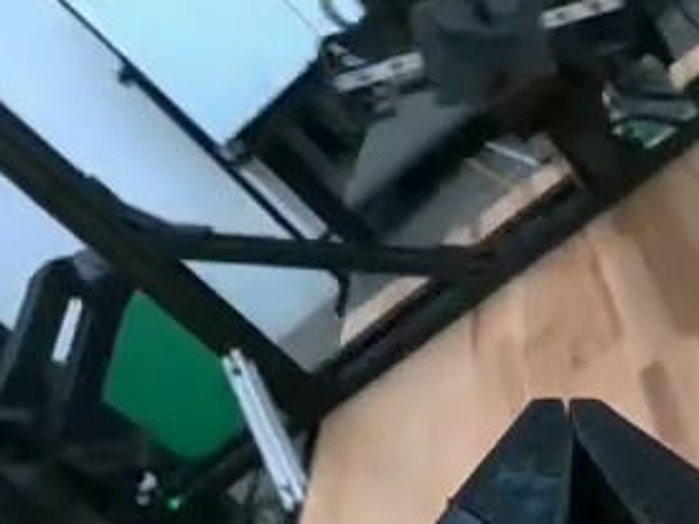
estimated depth of pixel x=313, y=131 - 11.1 feet
pixel x=372, y=436 distance to camera - 2.3 feet
depth to pixel x=36, y=90 - 10.9 feet
pixel x=156, y=174 depth from viewpoint - 11.3 feet
measured distance pixel x=174, y=202 to pixel x=313, y=131 - 2.0 feet
pixel x=618, y=194 z distance from camera - 2.2 feet
pixel x=174, y=202 distance from viewpoint - 11.3 feet
